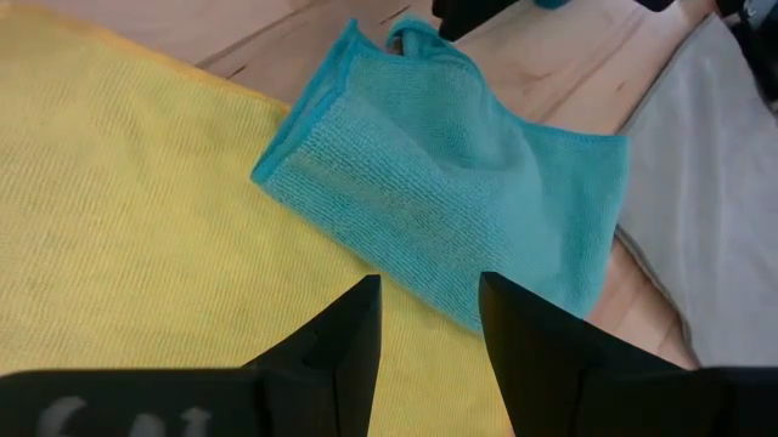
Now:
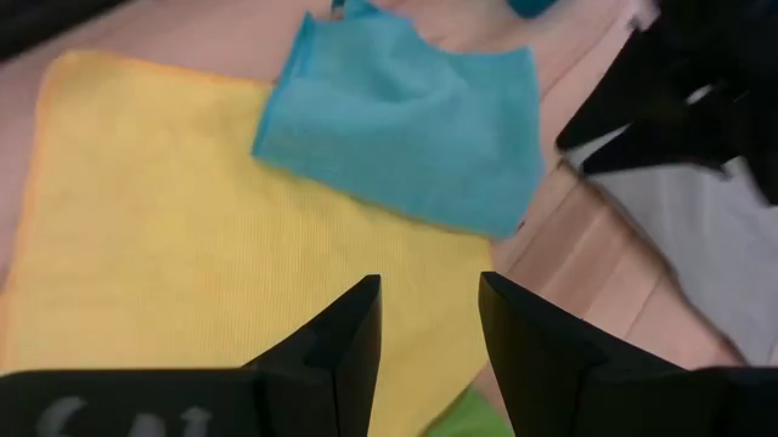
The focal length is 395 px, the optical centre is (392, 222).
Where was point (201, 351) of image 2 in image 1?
out of view
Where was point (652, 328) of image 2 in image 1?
hidden
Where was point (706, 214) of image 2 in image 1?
[721, 257]
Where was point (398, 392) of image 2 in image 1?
out of view
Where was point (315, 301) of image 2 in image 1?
hidden
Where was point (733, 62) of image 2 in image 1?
out of view
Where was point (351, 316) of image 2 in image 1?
on the gripper
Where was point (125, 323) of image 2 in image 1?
out of view
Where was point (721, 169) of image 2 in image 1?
moved
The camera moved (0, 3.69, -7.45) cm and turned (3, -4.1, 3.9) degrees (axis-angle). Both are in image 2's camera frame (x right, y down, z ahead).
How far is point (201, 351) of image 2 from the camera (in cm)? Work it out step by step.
In image 1: out of view, so can't triangulate
Depth ≈ 23.6 cm
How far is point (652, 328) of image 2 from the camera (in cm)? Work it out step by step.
In image 1: hidden, so can't triangulate
Depth ≈ 35.6 cm
